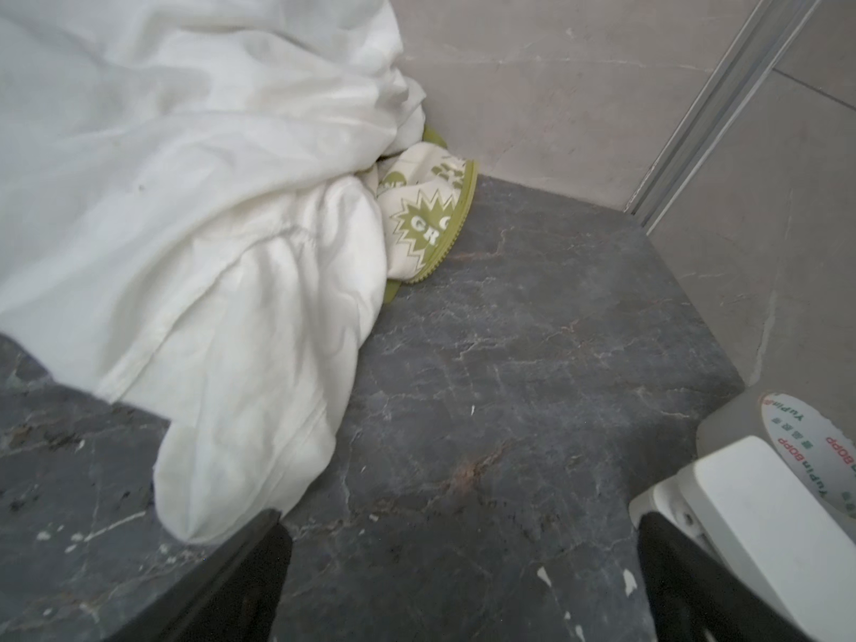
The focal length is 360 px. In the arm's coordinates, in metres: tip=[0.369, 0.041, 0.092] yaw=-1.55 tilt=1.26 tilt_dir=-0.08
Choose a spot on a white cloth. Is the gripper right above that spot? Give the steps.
White cloth: pixel (193, 277)
Where the gripper would land: (404, 592)
Error right in the image ≈ -0.102 m
Error up in the image ≈ 0.079 m
Image right, in the arm's axes = (cos(yaw), sin(yaw)) = (cos(-1.55), sin(-1.55)) = (0.021, -1.000)
Image up, in the arm's axes = (-sin(yaw), cos(yaw)) = (1.000, 0.021)
Move = error right × image right + error up × image up = -0.102 × (0.021, -1.000) + 0.079 × (1.000, 0.021) = (0.077, 0.104) m
Goal = tip + move = (0.369, 0.041) + (0.077, 0.104) = (0.446, 0.145) m
Length of the move = √(0.077² + 0.104²) = 0.129 m
Lined up (within 0.02 m)? 0.129 ≥ 0.02, so no
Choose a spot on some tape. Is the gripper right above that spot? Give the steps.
Tape: pixel (805, 440)
Where the gripper would land: (404, 592)
Error right in the image ≈ 0.267 m
Error up in the image ≈ 0.087 m
Image right, in the arm's axes = (cos(yaw), sin(yaw)) = (cos(-1.55), sin(-1.55)) = (0.021, -1.000)
Image up, in the arm's axes = (-sin(yaw), cos(yaw)) = (1.000, 0.021)
Move = error right × image right + error up × image up = 0.267 × (0.021, -1.000) + 0.087 × (1.000, 0.021) = (0.093, -0.265) m
Goal = tip + move = (0.369, 0.041) + (0.093, -0.265) = (0.462, -0.224) m
Length of the move = √(0.093² + (-0.265)²) = 0.281 m
Lined up (within 0.02 m)? 0.281 ≥ 0.02, so no
